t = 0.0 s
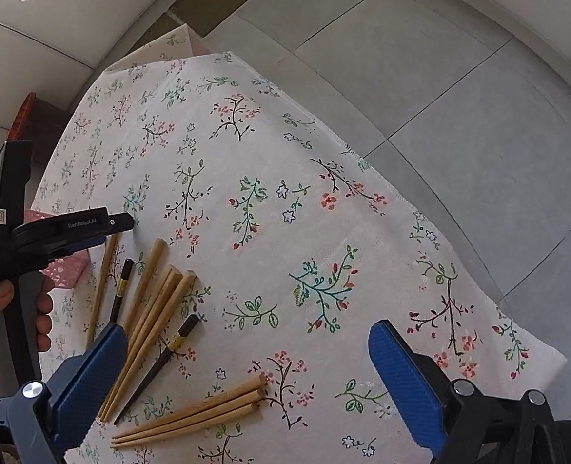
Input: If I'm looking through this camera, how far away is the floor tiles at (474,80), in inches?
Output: 15.4
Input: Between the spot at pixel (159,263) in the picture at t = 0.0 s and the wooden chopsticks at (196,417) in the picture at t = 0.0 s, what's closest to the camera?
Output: wooden chopsticks at (196,417) in the picture at t = 0.0 s
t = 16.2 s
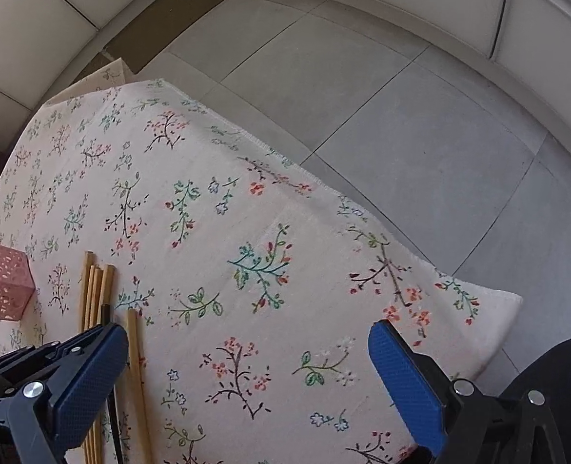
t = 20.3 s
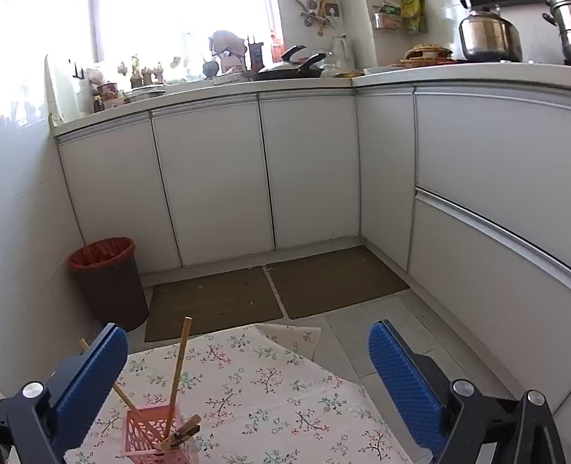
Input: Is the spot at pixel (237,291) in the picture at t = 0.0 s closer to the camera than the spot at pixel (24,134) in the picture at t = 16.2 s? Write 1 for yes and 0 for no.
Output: 1
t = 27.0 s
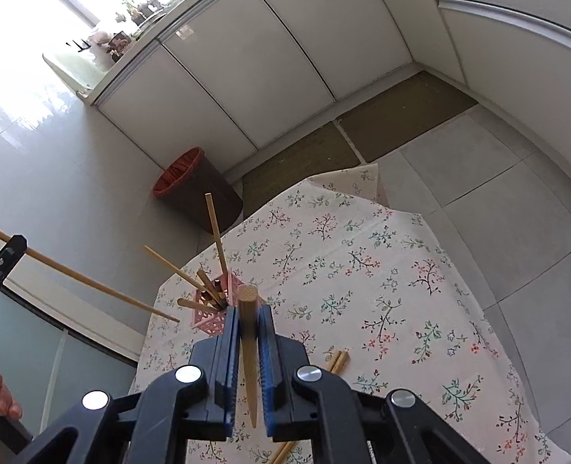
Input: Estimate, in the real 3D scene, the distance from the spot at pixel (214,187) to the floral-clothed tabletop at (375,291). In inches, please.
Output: 34.0
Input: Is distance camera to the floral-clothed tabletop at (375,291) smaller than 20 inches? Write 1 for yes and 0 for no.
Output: 1
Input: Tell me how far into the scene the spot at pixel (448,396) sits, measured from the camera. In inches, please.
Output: 10.1
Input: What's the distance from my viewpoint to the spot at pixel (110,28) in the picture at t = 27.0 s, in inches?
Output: 47.0
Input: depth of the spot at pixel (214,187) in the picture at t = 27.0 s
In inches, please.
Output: 44.2
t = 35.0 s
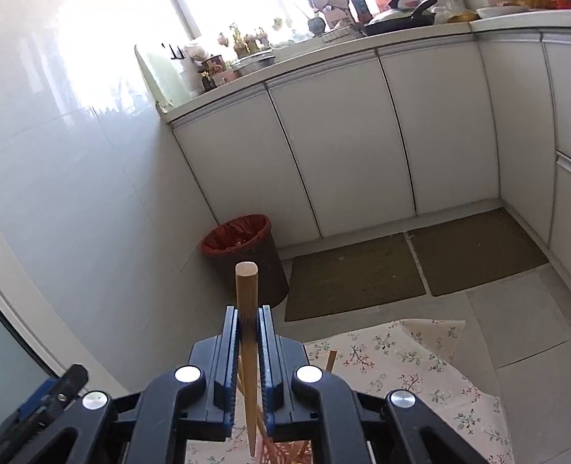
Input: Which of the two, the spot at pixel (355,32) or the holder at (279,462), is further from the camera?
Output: spot at pixel (355,32)
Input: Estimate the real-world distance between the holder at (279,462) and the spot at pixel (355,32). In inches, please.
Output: 58.6
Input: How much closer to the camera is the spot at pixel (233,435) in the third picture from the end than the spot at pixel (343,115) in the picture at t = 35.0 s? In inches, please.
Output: 24.0
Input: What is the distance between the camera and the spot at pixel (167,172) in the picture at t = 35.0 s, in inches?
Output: 38.7
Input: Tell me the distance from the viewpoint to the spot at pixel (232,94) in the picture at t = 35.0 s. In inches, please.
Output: 38.2
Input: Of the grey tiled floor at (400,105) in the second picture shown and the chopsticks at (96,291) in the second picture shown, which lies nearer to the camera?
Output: chopsticks
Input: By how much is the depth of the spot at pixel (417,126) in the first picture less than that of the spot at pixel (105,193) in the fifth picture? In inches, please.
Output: 10.1
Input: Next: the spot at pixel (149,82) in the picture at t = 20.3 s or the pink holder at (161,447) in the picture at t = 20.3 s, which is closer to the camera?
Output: pink holder at (161,447) in the picture at t = 20.3 s
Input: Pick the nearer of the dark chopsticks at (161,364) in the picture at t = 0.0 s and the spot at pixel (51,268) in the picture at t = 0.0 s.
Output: dark chopsticks at (161,364) in the picture at t = 0.0 s
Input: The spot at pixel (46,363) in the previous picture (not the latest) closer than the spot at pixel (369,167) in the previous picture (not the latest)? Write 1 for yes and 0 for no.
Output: 1
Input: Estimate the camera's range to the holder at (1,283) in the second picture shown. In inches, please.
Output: 8.5
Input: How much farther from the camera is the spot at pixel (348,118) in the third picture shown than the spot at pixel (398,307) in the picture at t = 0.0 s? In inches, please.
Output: 39.3
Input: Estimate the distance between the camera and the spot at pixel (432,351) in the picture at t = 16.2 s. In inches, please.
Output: 6.0
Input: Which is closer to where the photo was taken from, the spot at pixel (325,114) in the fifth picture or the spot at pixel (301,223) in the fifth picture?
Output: spot at pixel (325,114) in the fifth picture
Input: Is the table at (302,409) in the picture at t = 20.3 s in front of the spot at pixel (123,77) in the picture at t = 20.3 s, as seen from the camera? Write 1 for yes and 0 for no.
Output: 1
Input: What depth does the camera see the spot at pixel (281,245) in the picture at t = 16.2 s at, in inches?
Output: 7.6
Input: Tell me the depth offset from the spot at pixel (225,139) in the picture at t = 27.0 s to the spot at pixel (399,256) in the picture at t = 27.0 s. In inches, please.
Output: -32.7
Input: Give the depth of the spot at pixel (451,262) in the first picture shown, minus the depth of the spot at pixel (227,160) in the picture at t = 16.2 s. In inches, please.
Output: -1.7
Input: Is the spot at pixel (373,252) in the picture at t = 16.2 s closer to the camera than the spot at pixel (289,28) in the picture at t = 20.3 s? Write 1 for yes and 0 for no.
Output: 1
